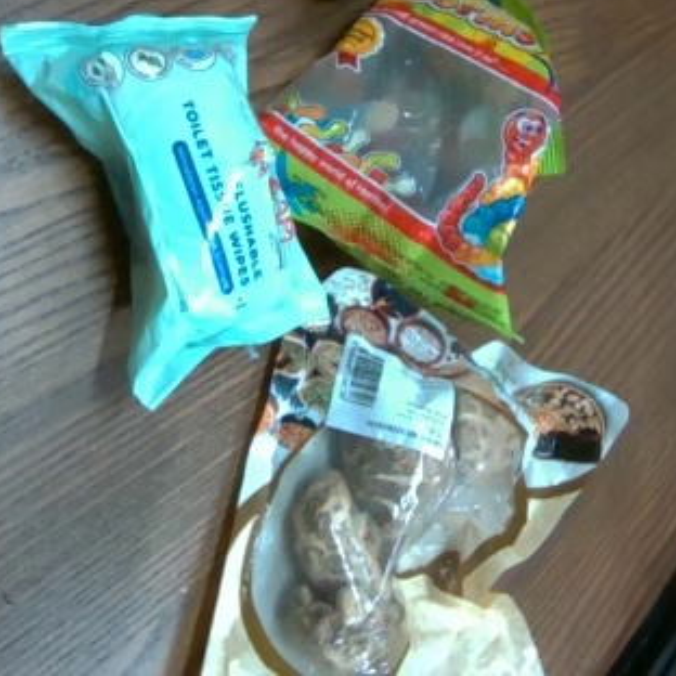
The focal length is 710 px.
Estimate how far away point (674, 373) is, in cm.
44.2
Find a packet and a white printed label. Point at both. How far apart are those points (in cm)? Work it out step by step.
Packet: at (137, 79), depth ≈ 21.5 cm
White printed label: at (393, 404), depth ≈ 27.2 cm
Gap in the image plane ≈ 13.7 cm
Depth gap = 27.2 - 21.5 = 5.7 cm
Straight-line distance = √(gap in the image plane² + depth gap²) = √(13.7² + 5.7²) = 14.8 cm
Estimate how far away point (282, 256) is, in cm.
23.8
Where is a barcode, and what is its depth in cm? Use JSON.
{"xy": [365, 371], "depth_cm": 27.7}
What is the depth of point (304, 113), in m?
0.265
